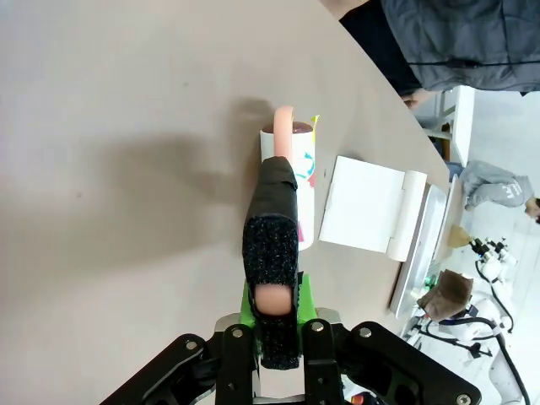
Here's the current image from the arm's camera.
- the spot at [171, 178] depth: 196 mm.
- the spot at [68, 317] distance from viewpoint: 158 mm.
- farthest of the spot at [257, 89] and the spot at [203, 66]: The spot at [257, 89].
